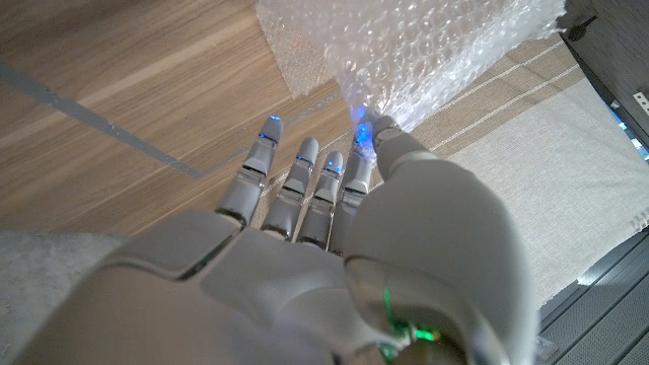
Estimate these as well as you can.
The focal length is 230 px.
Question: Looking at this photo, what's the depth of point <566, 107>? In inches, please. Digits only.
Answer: 35.2

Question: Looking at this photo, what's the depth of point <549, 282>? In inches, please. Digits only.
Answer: 30.3

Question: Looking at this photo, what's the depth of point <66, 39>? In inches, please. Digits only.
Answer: 8.0

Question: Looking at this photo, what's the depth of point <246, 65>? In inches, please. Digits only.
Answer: 13.2

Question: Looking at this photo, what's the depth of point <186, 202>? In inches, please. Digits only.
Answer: 22.7

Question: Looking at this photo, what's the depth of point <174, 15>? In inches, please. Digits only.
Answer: 9.2

